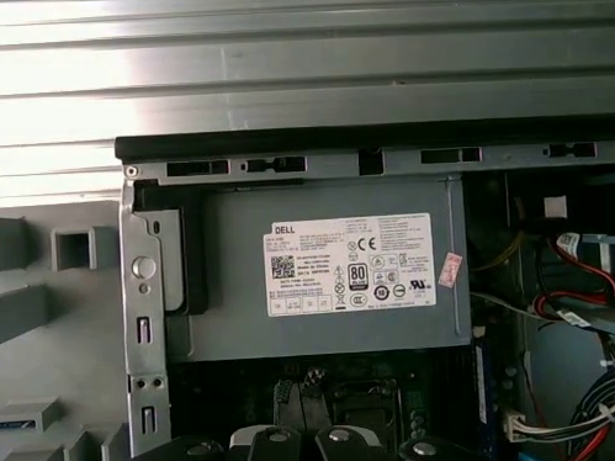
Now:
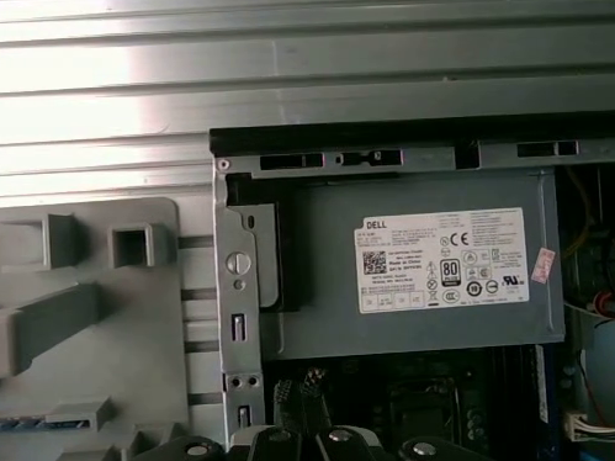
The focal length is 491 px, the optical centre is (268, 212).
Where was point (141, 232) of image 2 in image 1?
[85, 235]
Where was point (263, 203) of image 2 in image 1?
[168, 209]
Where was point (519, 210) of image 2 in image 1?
[426, 215]
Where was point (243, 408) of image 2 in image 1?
[147, 409]
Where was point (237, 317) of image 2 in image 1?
[142, 320]
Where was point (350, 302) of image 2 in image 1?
[259, 306]
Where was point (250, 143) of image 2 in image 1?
[157, 150]
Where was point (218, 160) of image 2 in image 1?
[126, 167]
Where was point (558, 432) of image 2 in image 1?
[497, 432]
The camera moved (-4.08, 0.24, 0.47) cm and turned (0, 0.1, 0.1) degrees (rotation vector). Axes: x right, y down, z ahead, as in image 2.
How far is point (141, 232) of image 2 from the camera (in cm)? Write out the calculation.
In image 1: (85, 235)
Lens distortion: small
Corrected for the turn = (85, 235) rotated by (0, -0.1, -0.1) degrees = (84, 235)
Parallax in x = 84 - 141 = -57 px
Pixels from centre = 84 - 268 = -184 px
Depth = (focal length × move right - pixels from centre × move ahead) / parallax = (491 × (-4.08) - (-184) × 0.47) / (-57) = (-2003.28 - (-86.48)) / (-57) = -1916.8 / (-57) = 33.6 cm
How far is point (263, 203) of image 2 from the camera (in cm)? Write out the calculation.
In image 1: (168, 209)
Lens distortion: small
Corrected for the turn = (168, 209) rotated by (0, -0.1, -0.1) degrees = (167, 209)
Parallax in x = 167 - 263 = -96 px
Pixels from centre = 167 - 268 = -101 px
Depth = (focal length × move right - pixels from centre × move ahead) / parallax = (491 × (-4.08) - (-101) × 0.47) / (-96) = (-2003.28 - (-47.47)) / (-96) = -1955.81 / (-96) = 20.4 cm
